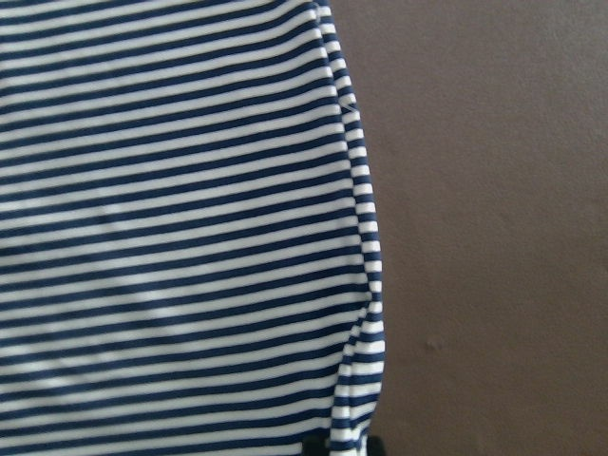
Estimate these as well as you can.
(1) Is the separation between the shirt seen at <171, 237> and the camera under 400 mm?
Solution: yes
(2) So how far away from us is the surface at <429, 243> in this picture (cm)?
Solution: 15.6 cm
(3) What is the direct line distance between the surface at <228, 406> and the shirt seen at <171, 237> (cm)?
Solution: 6.4 cm
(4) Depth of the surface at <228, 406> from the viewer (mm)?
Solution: 151 mm
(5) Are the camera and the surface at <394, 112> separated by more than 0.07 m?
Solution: yes
